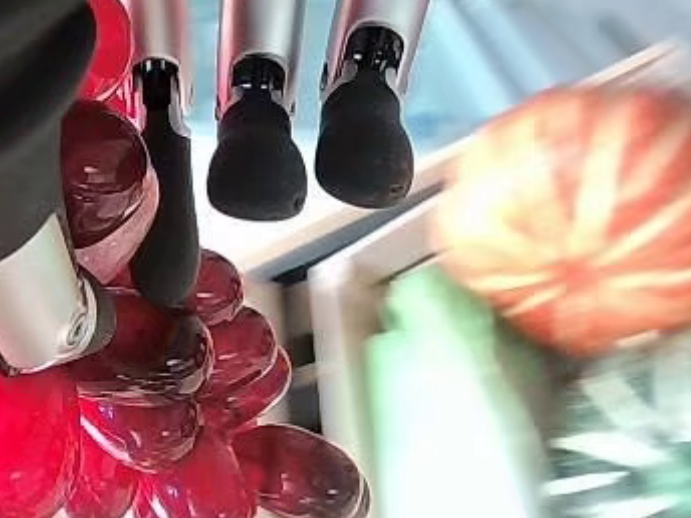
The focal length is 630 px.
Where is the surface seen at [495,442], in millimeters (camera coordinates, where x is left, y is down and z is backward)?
(-104, 134, -495)

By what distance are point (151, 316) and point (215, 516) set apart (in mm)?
41

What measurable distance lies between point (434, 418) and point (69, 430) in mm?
438

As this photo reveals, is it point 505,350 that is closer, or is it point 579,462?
point 579,462

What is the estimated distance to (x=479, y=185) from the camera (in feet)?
1.78

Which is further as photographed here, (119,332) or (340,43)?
(340,43)

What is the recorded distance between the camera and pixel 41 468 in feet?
0.31

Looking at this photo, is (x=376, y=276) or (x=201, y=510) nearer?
(x=201, y=510)

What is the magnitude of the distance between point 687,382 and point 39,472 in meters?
0.43

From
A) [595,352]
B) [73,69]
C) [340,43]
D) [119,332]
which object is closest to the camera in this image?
[73,69]

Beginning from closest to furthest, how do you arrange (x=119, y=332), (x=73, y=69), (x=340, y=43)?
(x=73, y=69), (x=119, y=332), (x=340, y=43)

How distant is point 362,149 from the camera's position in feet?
0.43

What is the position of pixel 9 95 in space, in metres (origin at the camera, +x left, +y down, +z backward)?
(0.031, -0.015, -0.055)

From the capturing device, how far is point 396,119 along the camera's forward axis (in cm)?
13.9

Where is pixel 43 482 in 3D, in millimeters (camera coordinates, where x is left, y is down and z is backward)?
(47, 36, -93)

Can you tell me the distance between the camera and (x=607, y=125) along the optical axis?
0.52 meters

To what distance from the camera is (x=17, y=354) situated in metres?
0.08

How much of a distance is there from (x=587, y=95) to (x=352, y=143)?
1.557ft

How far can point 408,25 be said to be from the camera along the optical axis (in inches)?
5.70

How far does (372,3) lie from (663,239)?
410mm

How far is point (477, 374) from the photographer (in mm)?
531

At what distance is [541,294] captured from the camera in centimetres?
52.5

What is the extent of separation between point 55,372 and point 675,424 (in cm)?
40.9
